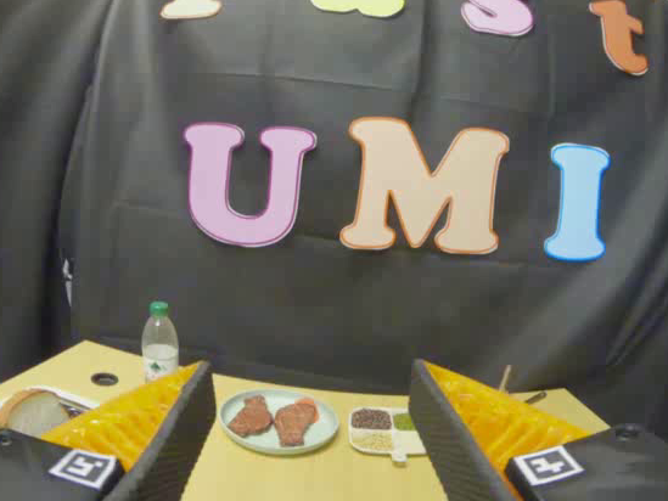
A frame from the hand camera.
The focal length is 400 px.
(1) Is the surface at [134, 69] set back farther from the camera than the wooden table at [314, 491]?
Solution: Yes.
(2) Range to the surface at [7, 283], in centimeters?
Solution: 70.8 centimeters.
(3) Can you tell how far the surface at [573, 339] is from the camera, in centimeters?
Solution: 84.9 centimeters.
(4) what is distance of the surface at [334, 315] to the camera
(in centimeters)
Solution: 91.0 centimeters.
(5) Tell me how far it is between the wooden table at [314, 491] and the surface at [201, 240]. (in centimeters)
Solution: 66.3 centimeters.
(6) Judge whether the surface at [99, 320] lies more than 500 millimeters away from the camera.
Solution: Yes.
